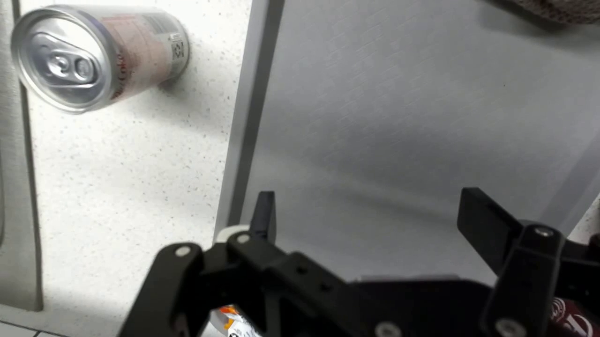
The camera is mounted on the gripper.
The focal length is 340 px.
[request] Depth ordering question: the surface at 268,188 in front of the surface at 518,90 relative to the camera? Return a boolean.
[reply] False
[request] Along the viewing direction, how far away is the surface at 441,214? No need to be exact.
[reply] 32 cm
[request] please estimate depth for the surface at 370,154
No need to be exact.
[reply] 30 cm
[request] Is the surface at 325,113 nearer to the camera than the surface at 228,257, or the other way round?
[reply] The surface at 228,257
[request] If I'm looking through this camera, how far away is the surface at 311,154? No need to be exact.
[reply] 30 cm
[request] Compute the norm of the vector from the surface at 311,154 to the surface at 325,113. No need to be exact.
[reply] 4 cm
